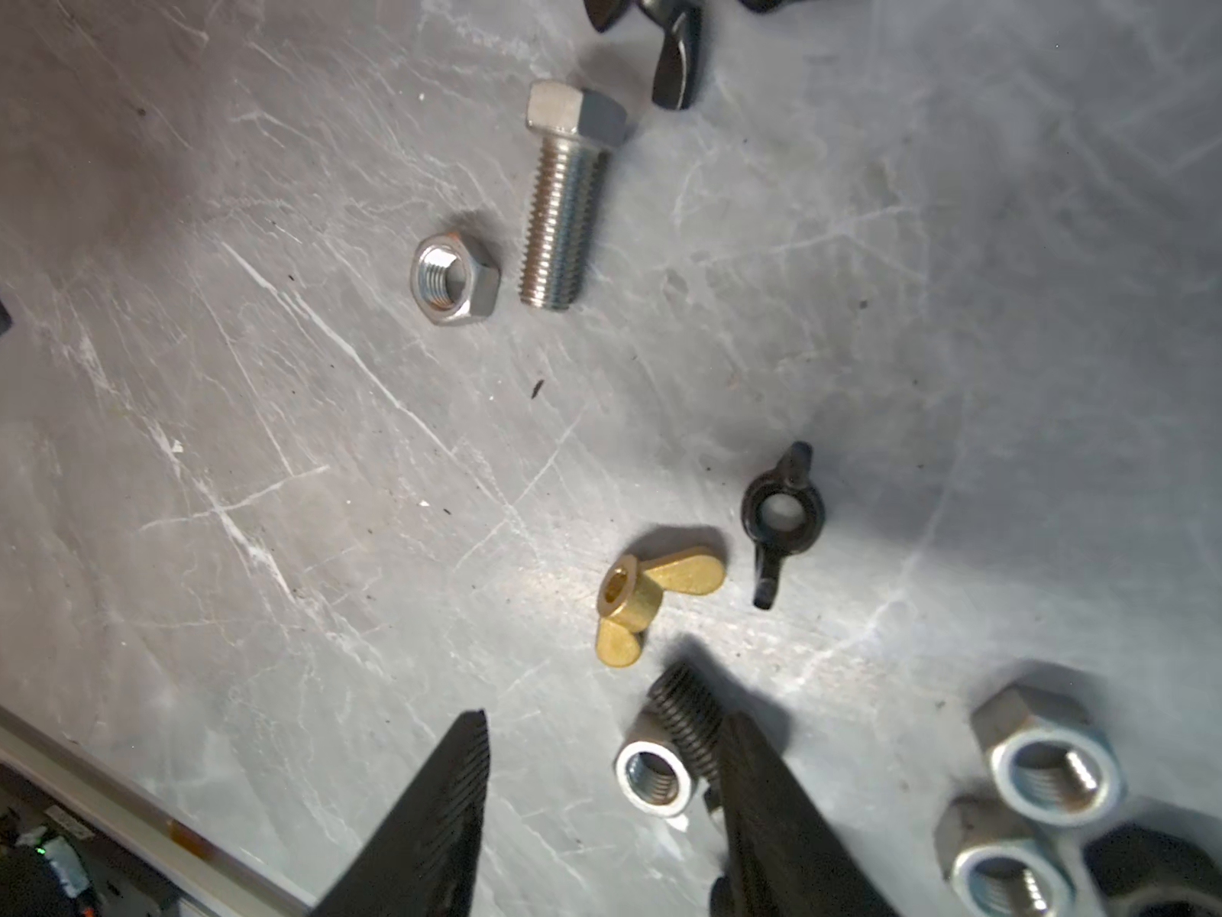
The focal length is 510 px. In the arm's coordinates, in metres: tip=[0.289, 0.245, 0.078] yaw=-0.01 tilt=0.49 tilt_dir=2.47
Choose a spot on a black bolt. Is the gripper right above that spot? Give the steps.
Black bolt: at (681, 711)
Spot straight below the gripper: (672, 607)
Offset right in the picture: about 0.004 m
Offset up in the picture: about -0.027 m
Picture right, in the arm's axes = (cos(yaw), sin(yaw)) = (cos(-0.01), sin(-0.01)) = (1.000, -0.010)
Picture up, in the arm's axes = (-sin(yaw), cos(yaw)) = (0.010, 1.000)
Move = offset right * picture right + offset up * picture up = 0.004 * (1.000, -0.010) + (-0.027) * (0.010, 1.000) = (0.004, -0.027) m
New position = tip + move = (0.289, 0.245) + (0.004, -0.027) = (0.293, 0.218) m
Length of the move = sqrt(0.004^2 + (-0.027)^2) = 0.027 m
Lined up (within 0.02 m)? 0.027 >= 0.02, so no
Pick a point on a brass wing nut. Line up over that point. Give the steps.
Brass wing nut: at (648, 607)
Spot straight below the gripper: (672, 607)
Offset right in the picture: about -0.005 m
Offset up in the picture: about 0.001 m
Picture right, in the arm's axes = (cos(yaw), sin(yaw)) = (cos(-0.01), sin(-0.01)) = (1.000, -0.010)
Picture up, in the arm's axes = (-sin(yaw), cos(yaw)) = (0.010, 1.000)
Move = offset right * picture right + offset up * picture up = -0.005 * (1.000, -0.010) + 0.001 * (0.010, 1.000) = (-0.005, 0.001) m
New position = tip + move = (0.289, 0.245) + (-0.005, 0.001) = (0.284, 0.246) m
Length of the move = sqrt((-0.005)^2 + 0.001^2) = 0.005 m
Lined up before moving (within 0.02 m)? 0.005 < 0.02, so yes
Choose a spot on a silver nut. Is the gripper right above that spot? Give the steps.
Silver nut: at (654, 781)
Spot straight below the gripper: (672, 607)
Offset right in the picture: about -0.005 m
Offset up in the picture: about -0.055 m
Picture right, in the arm's axes = (cos(yaw), sin(yaw)) = (cos(-0.01), sin(-0.01)) = (1.000, -0.010)
Picture up, in the arm's axes = (-sin(yaw), cos(yaw)) = (0.010, 1.000)
Move = offset right * picture right + offset up * picture up = -0.005 * (1.000, -0.010) + (-0.055) * (0.010, 1.000) = (-0.006, -0.055) m
New position = tip + move = (0.289, 0.245) + (-0.006, -0.055) = (0.283, 0.190) m
Length of the move = sqrt((-0.006)^2 + (-0.055)^2) = 0.055 m
Lined up (within 0.02 m)? 0.055 >= 0.02, so no
